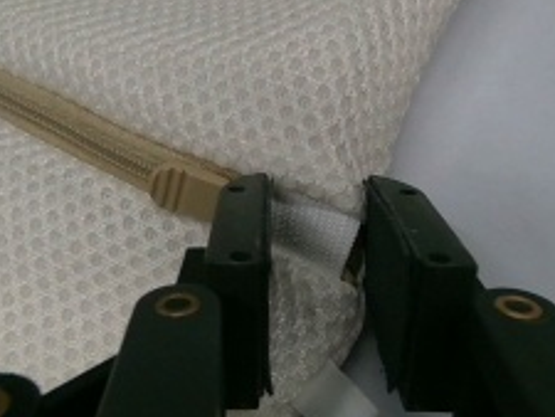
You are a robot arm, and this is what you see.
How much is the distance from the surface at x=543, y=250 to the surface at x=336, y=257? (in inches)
About 1.8 inches
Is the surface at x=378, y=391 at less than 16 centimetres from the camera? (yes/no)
Yes
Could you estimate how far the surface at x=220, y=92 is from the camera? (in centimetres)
About 10.6 centimetres
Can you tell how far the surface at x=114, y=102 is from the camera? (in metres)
About 0.117 metres
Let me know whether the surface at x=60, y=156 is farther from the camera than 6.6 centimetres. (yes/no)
Yes
